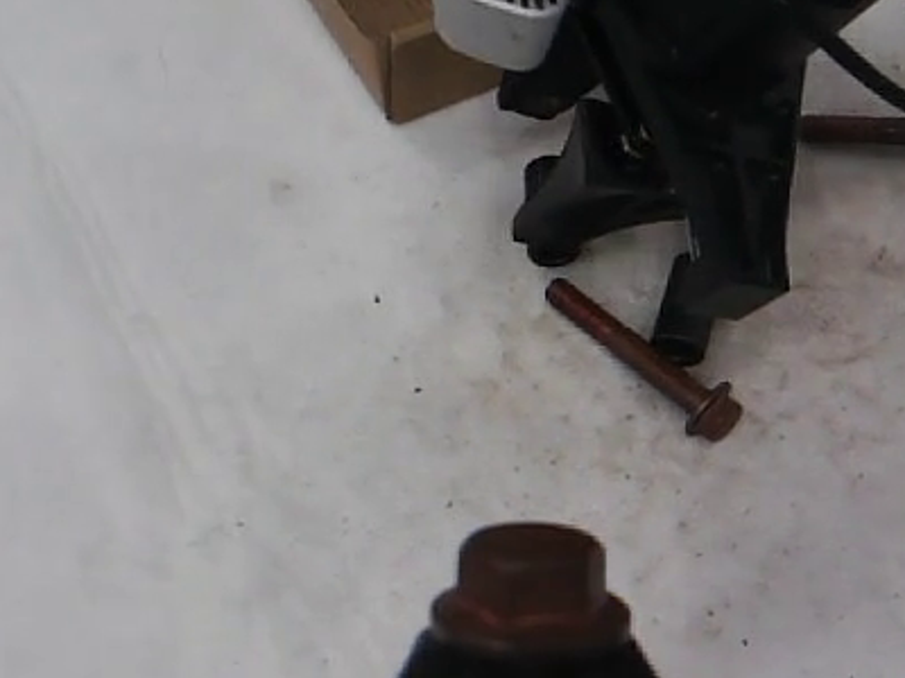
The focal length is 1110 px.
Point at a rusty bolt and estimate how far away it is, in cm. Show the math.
Position in the image: (530, 595)
Endpoints: (531, 525), (531, 654)
Apparent span = 654 - 525 = 129 px
Physical span ≈ 1.3 cm
Depth = focal length * physical span / apparent span = 1110 * 1.3 / 129 = 11.2 cm
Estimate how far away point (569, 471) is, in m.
0.335
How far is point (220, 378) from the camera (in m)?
0.343
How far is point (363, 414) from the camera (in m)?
0.340
